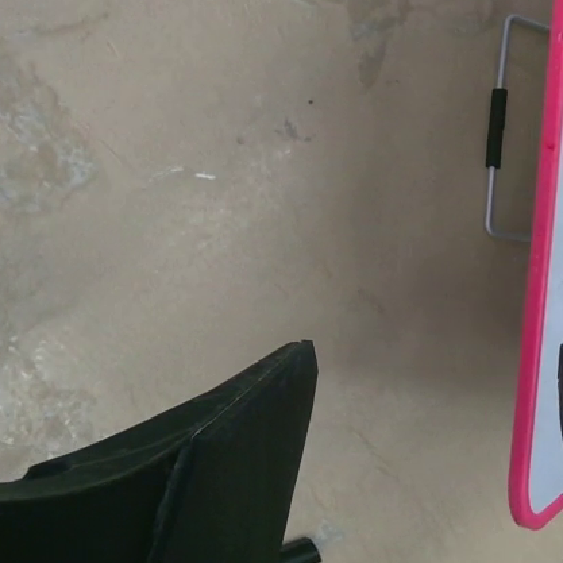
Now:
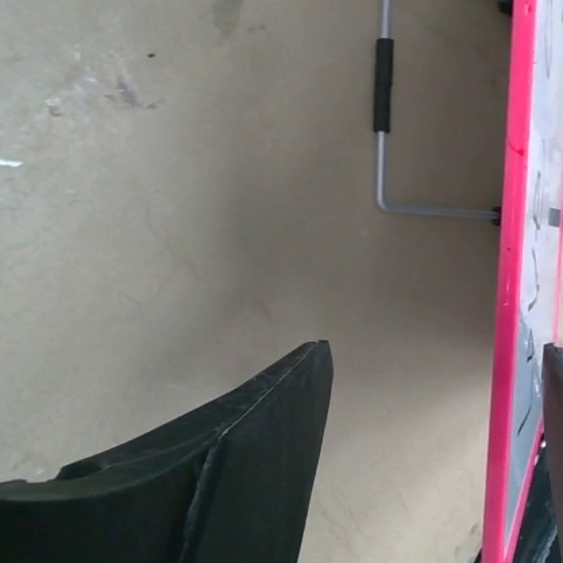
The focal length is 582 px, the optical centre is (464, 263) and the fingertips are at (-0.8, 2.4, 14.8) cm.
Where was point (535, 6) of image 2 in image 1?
out of view
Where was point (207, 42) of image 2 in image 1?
[353, 92]
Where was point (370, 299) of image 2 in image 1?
[476, 312]
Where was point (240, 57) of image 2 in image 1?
[378, 103]
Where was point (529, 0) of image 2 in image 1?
out of view
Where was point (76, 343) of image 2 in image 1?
[236, 315]
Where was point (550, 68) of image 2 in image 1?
out of view
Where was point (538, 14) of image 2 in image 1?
out of view
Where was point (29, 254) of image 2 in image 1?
[212, 243]
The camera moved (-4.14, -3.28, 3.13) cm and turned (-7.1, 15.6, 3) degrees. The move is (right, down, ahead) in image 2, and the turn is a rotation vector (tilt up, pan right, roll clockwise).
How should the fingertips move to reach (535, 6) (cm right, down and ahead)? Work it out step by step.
In image 1: out of view, so can't triangulate
Depth by eye ≈ 15.7 cm
Right of the camera = (x − centre x) × depth ÷ focal length = (535 − 464) × 15.7 ÷ 582 = 1.9 cm
Down from the camera = (y − centre y) × depth ÷ focal length = (6 − 263) × 15.7 ÷ 582 = -6.9 cm
Offset = (right, down, depth) − fingertips = (1.9, -6.9, 15.7) − (-0.8, 2.4, 14.8) = (2.7, -9.3, 0.9) cm
Between the fingers? no
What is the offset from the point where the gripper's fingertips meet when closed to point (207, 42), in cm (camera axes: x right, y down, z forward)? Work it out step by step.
In image 1: (353, 92)
Lens distortion: small
With the camera's turn undone = (353, 92) rotated by (7.1, -15.6, -3) degrees = (152, -1)
Shift in x = 152 − 207 = -55 px
Pixels from centre = 152 − 464 = -312 px
Depth = (focal length × move right − pixels from centre × move ahead) ÷ shift = (582 × (-4.14) − (-312) × 3.13) ÷ (-55) = (-2409.48 − (-976.56)) ÷ (-55) = -1432.92 ÷ (-55) = 26.1 cm
Right of the camera = (x − centre x) × depth ÷ focal length = (207 − 464) × 26.1 ÷ 582 = -11.5 cm
Down from the camera = (y − centre y) × depth ÷ focal length = (42 − 263) × 26.1 ÷ 582 = -9.9 cm
Offset = (right, down, depth) − fingertips = (-11.5, -9.9, 26.1) − (-0.8, 2.4, 14.8) = (-10.7, -12.3, 11.3) cm
Between the fingers? no
